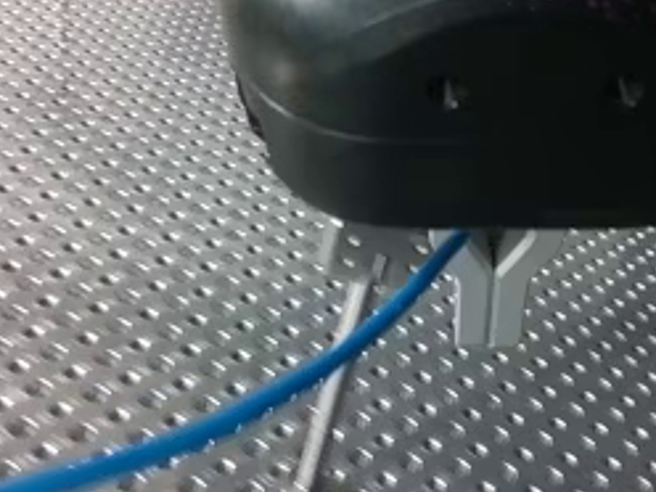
how far away is pixel column 205, row 64 from pixel column 527, row 413
(A) 155mm
(B) 235mm
(C) 356mm
(D) 102mm
-> C
Which sits in front relative to the camera, pixel column 205, row 64 or pixel column 525, row 413?
(A) pixel column 205, row 64
(B) pixel column 525, row 413
-> B
Tell me how far into the scene pixel column 527, row 413 sits, measured from the camera.
(A) 163mm
(B) 342mm
(C) 236mm
(D) 112mm
-> B
How do pixel column 223, row 210 and pixel column 350, row 445 compare, which is closer to the camera?
(A) pixel column 223, row 210
(B) pixel column 350, row 445
-> B
